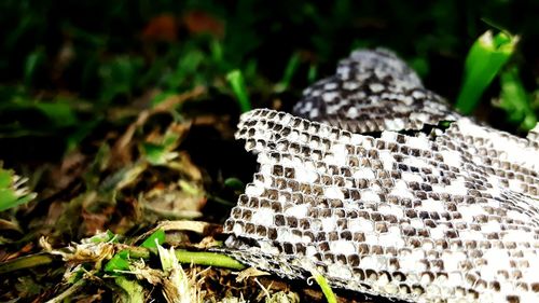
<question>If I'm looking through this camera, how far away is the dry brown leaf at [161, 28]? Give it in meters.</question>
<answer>0.467 m</answer>
